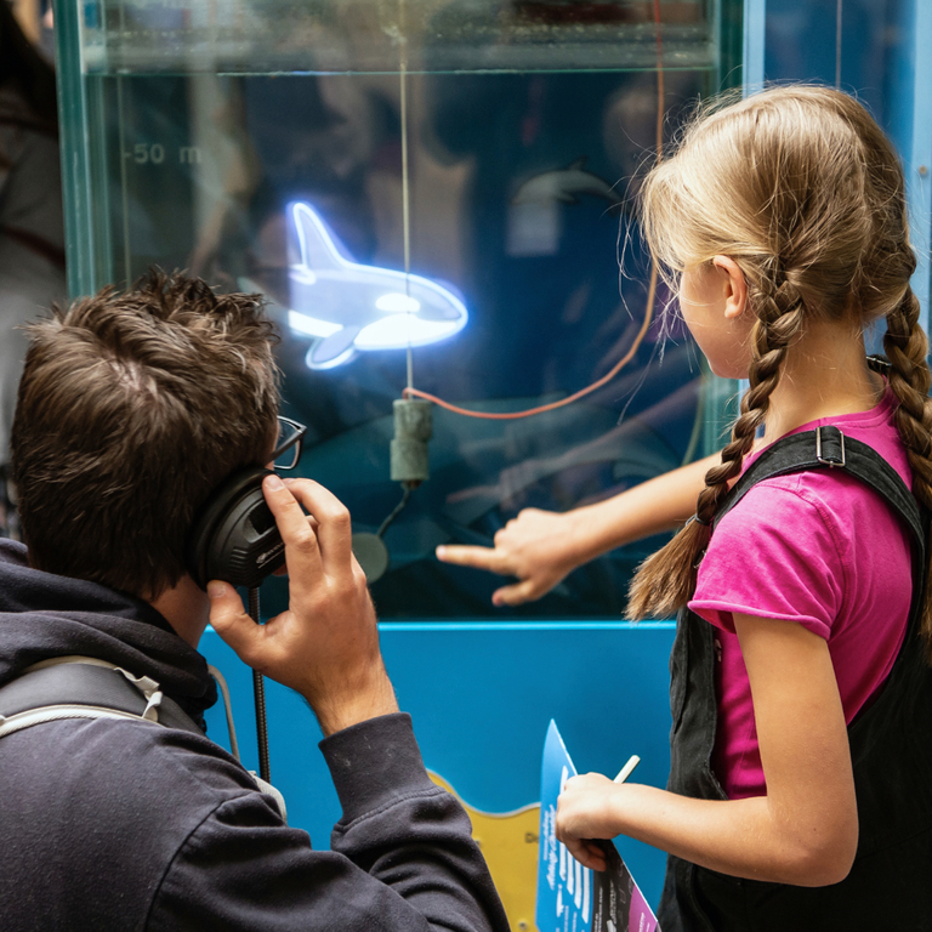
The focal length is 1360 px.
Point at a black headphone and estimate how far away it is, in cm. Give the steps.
Pixel: (236, 534)
Edge pixels: (223, 580), (254, 466)
Size in pixels = sqrt((254 - 223)^2 + (580 - 466)^2) = 118 px
Actual size ≈ 8.5 cm
Distance from the camera = focal length * actual size / size in pixels = 1360 * 8.5 / 118 = 98.0 cm
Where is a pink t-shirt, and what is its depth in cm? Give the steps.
Pixel: (810, 584)
Edge pixels: (726, 791), (886, 391)
Size in pixels = sqrt((886 - 726)^2 + (791 - 391)^2) = 431 px
Actual size ≈ 31.4 cm
Distance from the camera = focal length * actual size / size in pixels = 1360 * 31.4 / 431 = 99.1 cm
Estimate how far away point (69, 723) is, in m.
0.853
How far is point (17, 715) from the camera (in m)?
0.856
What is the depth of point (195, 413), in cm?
96.5
